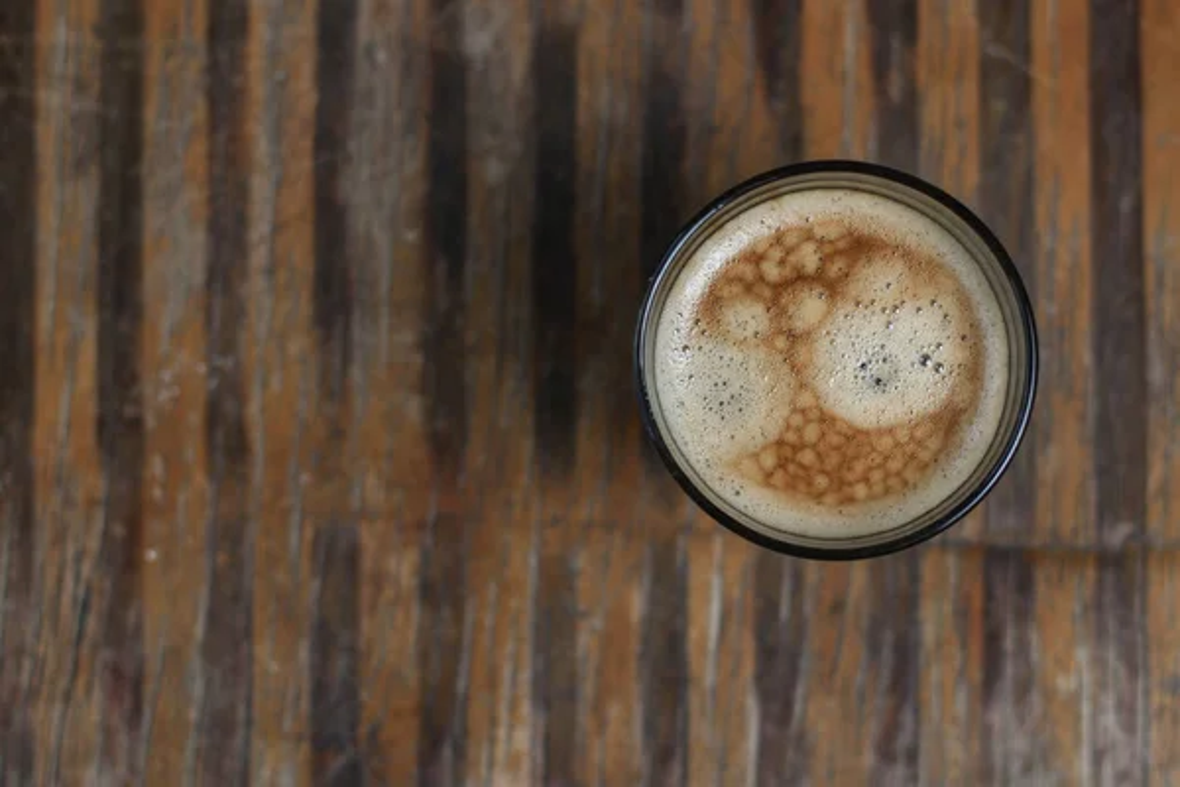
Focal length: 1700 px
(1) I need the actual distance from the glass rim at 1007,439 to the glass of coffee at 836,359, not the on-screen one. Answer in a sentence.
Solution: The 3D distance between the glass rim at 1007,439 and the glass of coffee at 836,359 comes to 3.8 centimetres.
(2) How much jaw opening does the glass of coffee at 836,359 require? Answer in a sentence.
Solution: The span of the glass of coffee at 836,359 from edge to edge is 8.0 centimetres.
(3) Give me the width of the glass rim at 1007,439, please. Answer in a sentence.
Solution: The real-world width of the glass rim at 1007,439 is close to 7.9 centimetres.
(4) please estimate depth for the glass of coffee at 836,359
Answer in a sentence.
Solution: The camera sees the glass of coffee at 836,359 at a depth of 34.7 centimetres.
